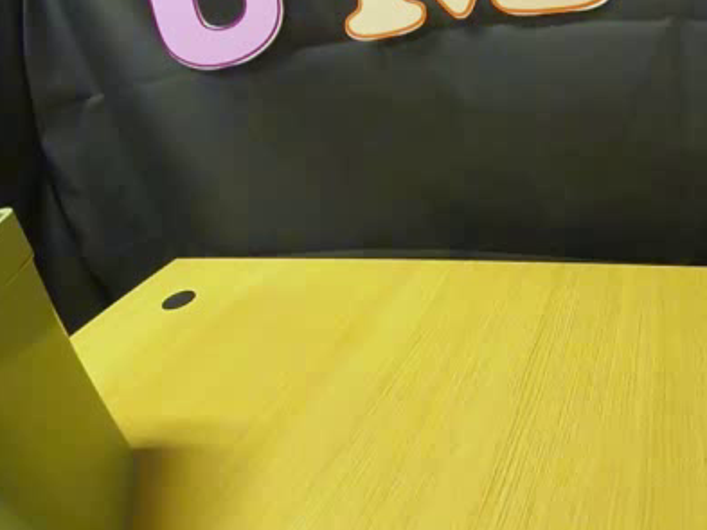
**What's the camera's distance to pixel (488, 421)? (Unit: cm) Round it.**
44 centimetres

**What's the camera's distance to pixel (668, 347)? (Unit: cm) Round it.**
47 centimetres

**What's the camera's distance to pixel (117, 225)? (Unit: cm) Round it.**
112 centimetres

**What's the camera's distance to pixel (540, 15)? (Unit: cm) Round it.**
64 centimetres

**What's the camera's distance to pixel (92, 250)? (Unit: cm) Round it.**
119 centimetres

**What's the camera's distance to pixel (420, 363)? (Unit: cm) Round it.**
53 centimetres

